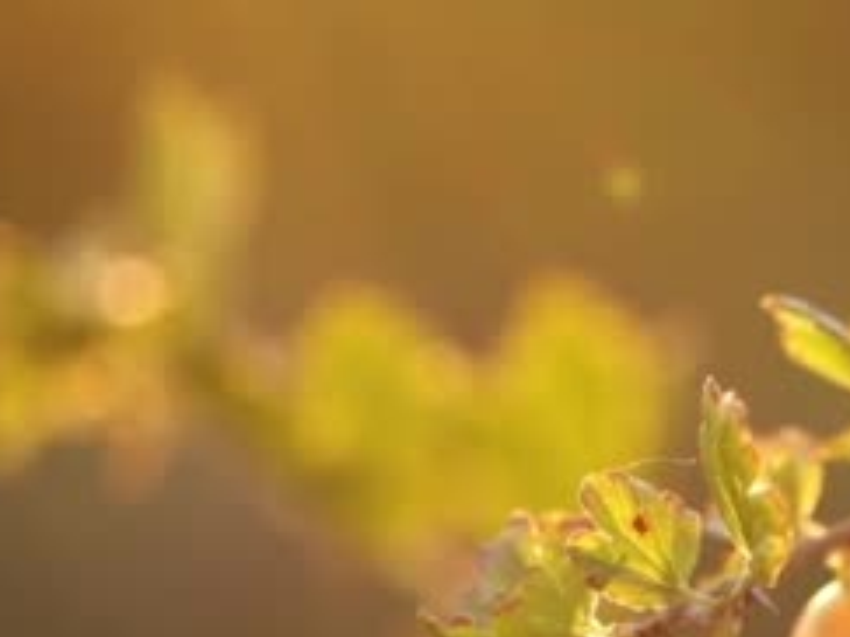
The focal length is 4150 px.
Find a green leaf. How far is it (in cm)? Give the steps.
Location: (746, 488)
Edge pixels: (708, 383), (778, 575)
Apparent size = sqrt((778 - 708)**2 + (575 - 383)**2) = 204 px
Real size ~ 1.8 cm
Depth = focal length * real size / apparent size = 4150 * 1.8 / 204 = 36.6 cm
